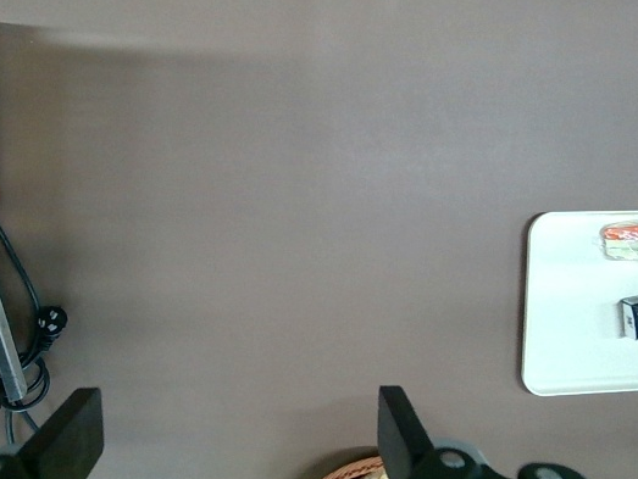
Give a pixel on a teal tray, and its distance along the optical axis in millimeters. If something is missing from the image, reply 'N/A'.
N/A
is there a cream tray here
yes
